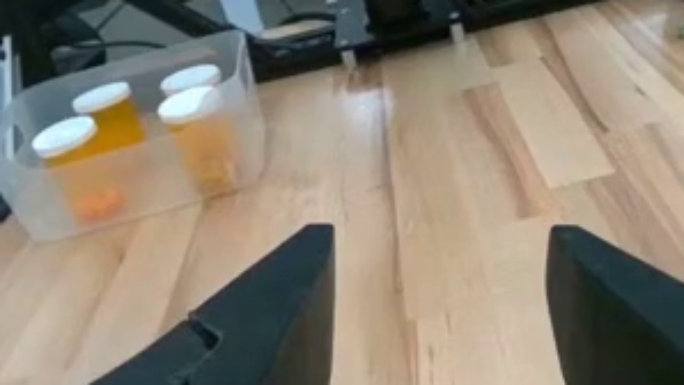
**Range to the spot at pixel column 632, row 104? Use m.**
~0.499 meters

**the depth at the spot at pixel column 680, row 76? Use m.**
~0.516 meters

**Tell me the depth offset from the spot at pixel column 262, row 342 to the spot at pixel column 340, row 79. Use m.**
~0.619 meters

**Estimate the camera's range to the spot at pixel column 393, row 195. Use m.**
~0.484 meters

